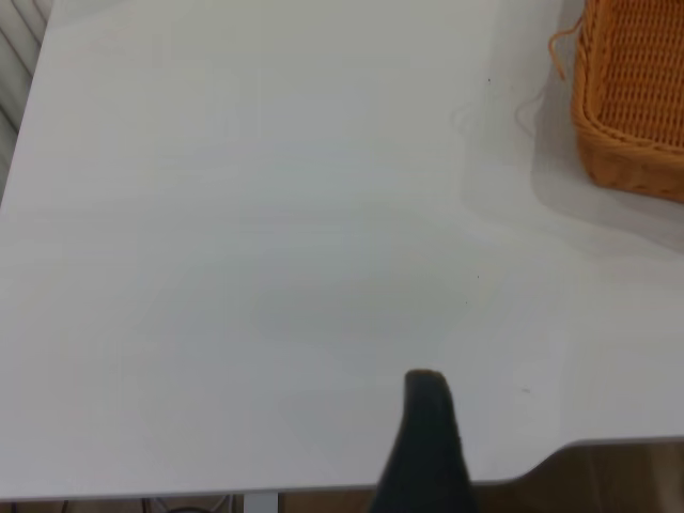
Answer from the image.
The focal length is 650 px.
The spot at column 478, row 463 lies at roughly 0.446 m from the camera.
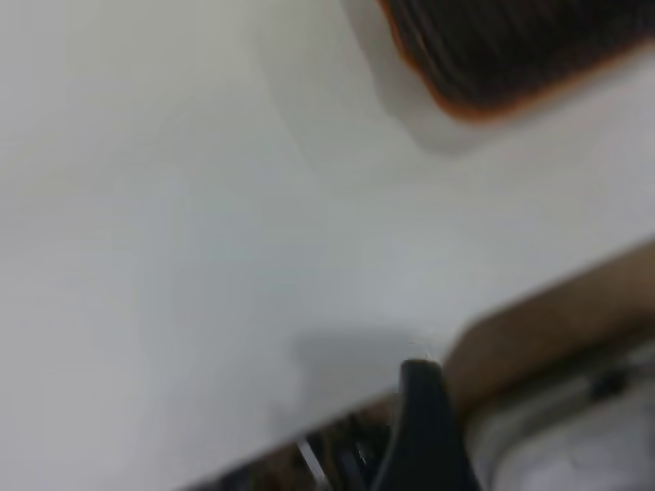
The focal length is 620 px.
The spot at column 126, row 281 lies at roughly 0.541 m from the camera.
